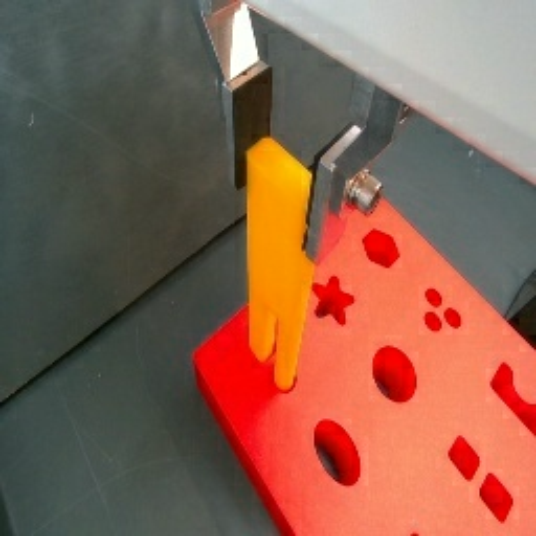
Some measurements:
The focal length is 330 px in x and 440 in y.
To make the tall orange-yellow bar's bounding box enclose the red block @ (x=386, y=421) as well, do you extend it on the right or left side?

Right.

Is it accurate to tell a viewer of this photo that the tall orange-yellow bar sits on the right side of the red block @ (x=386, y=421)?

No.

